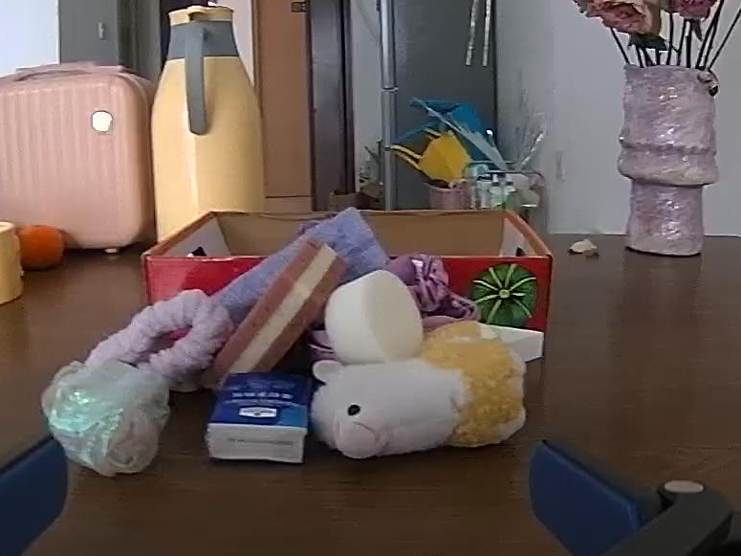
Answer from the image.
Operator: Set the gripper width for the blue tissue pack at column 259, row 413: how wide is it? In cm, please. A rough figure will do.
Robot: 5 cm
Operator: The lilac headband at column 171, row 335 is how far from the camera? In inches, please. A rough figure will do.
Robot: 18 in
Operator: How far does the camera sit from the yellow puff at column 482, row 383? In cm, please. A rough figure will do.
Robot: 37 cm
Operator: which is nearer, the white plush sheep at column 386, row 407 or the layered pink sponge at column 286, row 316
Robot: the white plush sheep
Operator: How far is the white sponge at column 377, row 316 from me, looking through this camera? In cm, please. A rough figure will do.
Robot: 42 cm
